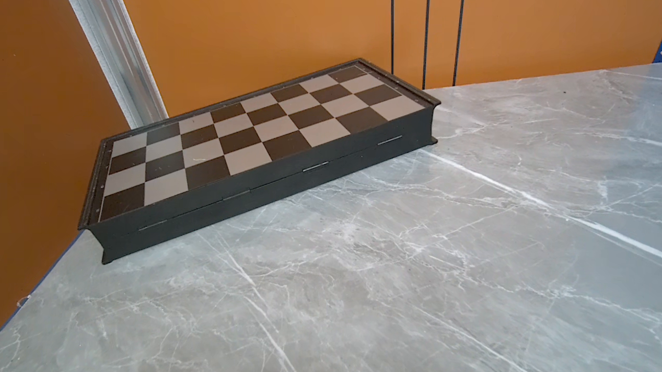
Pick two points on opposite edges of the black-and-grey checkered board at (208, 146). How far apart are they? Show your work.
Real size ~ 28.3 cm
Edges: (105, 181), (389, 85)
Size in the image = sqrt((389 - 105)**2 + (181 - 85)**2) = 300 px
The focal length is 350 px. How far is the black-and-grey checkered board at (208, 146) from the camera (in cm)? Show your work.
Depth = focal length * real size / size in the image = 350 * 28.3 / 300 = 33.0 cm
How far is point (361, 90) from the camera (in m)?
0.358
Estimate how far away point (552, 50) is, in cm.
39.3
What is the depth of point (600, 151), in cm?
28.3
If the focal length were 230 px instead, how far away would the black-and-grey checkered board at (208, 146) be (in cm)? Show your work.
Depth = focal length * real size / size in the image = 230 * 28.3 / 300 = 21.7 cm
